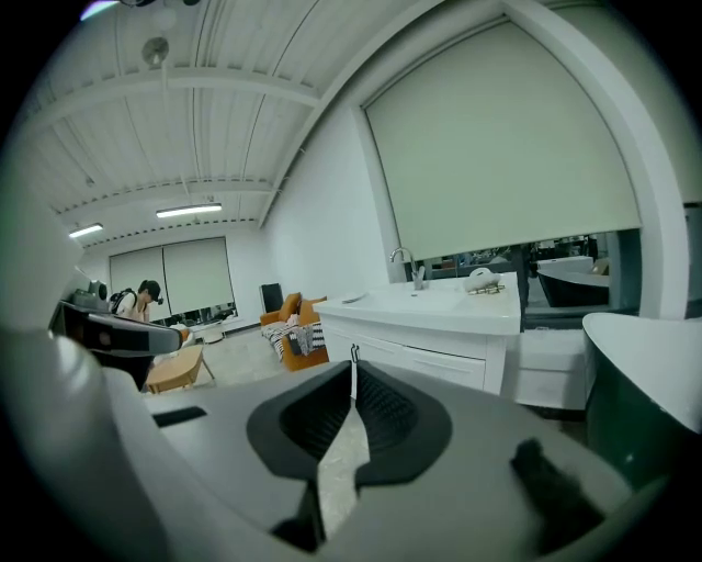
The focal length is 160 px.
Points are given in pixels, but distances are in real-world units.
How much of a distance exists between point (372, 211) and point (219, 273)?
4.456 m

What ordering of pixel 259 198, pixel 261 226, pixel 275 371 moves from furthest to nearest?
pixel 261 226 → pixel 259 198 → pixel 275 371

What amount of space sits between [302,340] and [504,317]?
4.305ft

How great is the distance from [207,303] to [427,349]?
4.980 m

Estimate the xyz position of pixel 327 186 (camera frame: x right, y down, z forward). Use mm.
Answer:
(-275, -1008, 1612)

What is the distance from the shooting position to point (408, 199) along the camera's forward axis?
3.792 ft

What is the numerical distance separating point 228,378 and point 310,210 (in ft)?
7.814

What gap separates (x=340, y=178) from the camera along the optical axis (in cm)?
142.5

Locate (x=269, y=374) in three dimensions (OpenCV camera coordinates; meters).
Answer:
(-1.003, 1.126, 1.701)

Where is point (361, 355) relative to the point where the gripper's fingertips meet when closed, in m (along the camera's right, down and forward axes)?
(0.049, 0.329, 0.700)

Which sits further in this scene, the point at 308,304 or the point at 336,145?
the point at 308,304

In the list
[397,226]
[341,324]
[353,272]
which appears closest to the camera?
[341,324]

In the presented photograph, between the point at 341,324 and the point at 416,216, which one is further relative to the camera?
the point at 416,216

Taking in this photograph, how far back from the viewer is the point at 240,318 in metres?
3.769

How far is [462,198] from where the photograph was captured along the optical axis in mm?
862

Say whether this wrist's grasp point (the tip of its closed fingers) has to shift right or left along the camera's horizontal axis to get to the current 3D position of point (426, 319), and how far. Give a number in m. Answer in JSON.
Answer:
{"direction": "right", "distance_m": 0.224}

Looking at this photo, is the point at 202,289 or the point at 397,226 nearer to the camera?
the point at 397,226

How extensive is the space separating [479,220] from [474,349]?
81.2 centimetres

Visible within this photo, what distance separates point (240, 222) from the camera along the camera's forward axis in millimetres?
3975

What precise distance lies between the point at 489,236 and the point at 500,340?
744 mm

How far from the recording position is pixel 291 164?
7.555ft

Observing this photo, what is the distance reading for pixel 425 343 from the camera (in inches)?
20.41

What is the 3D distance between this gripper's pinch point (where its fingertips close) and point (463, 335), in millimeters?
459

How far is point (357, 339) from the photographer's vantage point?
2.663 ft

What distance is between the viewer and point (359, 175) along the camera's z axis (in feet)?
4.083

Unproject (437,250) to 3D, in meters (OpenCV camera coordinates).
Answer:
(0.584, -0.208, 1.072)

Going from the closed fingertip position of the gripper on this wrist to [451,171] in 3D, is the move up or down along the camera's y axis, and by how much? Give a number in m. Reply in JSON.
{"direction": "up", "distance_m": 0.759}
